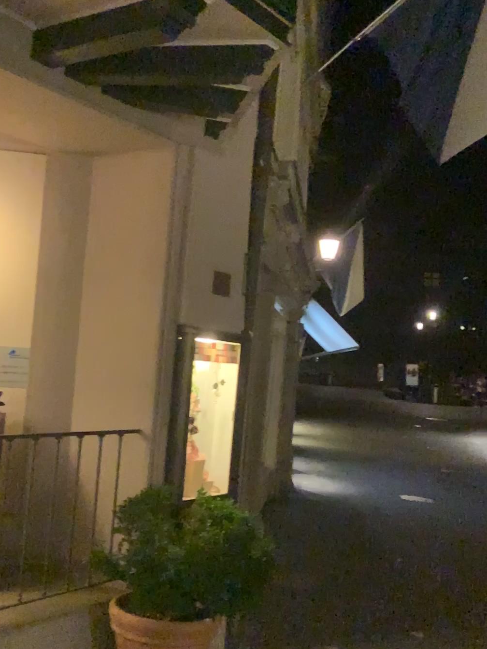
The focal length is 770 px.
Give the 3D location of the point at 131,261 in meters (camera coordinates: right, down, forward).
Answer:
(-0.65, -0.36, 4.42)

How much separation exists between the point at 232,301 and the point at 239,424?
2.51ft

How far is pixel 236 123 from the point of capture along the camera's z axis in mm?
4662

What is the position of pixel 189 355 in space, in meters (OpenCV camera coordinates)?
(-0.31, 0.18, 4.36)

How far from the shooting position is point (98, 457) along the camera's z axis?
432 centimetres

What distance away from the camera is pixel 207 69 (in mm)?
3457

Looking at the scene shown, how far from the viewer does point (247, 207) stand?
476 centimetres

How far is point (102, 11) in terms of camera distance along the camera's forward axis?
9.97 feet

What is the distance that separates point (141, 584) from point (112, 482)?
0.88 meters

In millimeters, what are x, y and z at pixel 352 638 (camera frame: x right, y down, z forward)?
(702, 2031, 5011)

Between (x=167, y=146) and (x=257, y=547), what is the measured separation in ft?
7.33

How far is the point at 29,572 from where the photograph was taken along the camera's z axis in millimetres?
4329

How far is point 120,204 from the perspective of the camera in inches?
177

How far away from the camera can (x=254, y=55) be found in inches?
134

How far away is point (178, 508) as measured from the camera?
12.9ft

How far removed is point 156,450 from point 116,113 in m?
1.83
